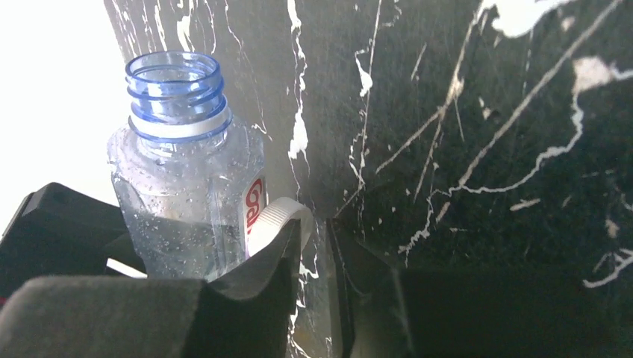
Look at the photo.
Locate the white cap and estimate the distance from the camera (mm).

(278, 218), 135mm

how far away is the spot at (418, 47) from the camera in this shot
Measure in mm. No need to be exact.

84mm

